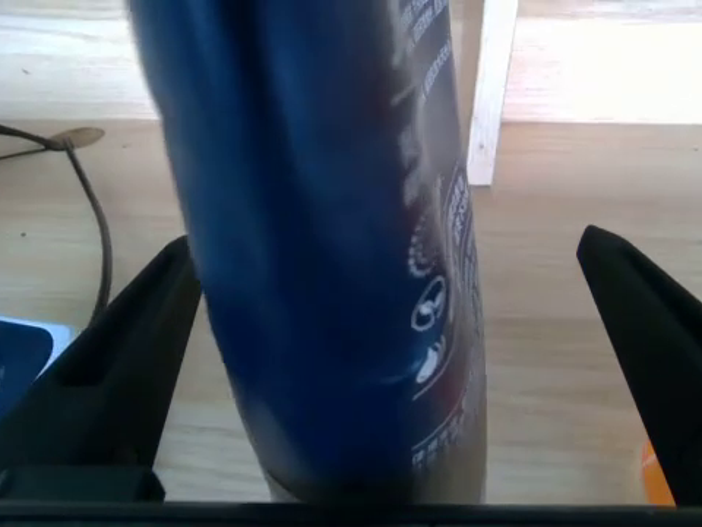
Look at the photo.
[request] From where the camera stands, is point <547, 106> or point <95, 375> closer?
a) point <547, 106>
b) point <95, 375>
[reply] b
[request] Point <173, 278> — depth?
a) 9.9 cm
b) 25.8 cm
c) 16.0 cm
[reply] a
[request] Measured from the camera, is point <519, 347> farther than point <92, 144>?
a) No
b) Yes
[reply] a
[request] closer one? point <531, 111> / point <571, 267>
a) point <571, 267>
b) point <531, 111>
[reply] a
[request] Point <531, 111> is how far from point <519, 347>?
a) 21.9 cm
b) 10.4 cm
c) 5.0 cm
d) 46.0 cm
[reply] a
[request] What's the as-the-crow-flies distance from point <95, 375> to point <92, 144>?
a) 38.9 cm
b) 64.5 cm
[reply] a
